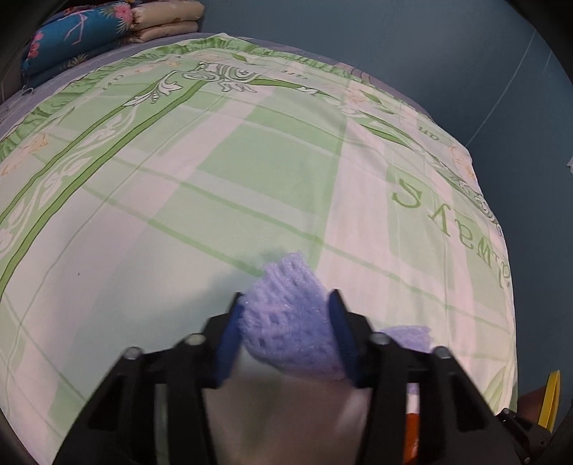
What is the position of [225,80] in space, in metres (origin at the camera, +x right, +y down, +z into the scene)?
(-0.103, -0.276, 0.287)

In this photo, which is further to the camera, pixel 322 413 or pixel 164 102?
pixel 164 102

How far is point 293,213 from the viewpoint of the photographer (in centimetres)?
17.3

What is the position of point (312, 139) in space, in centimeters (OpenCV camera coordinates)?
(3.1, -12.2, 23.8)

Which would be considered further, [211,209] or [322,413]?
[211,209]

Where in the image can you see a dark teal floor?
(501, 72)

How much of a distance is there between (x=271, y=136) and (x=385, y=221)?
0.495 ft

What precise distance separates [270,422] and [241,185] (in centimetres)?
17.0

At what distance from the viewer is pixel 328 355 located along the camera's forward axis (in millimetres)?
96

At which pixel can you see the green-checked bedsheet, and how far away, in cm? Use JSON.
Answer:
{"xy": [214, 178], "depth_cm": 17.1}

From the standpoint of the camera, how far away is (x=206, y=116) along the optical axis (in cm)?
21.9

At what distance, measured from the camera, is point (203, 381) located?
0.061 m

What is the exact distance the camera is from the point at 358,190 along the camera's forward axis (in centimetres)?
21.1

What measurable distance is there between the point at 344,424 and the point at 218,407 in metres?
0.074

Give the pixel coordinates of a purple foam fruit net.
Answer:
(286,322)

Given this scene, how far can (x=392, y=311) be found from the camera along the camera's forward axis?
0.148 meters

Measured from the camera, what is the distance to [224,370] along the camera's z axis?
7.1 centimetres

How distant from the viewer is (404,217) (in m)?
0.210

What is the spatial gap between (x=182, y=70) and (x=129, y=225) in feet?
1.276
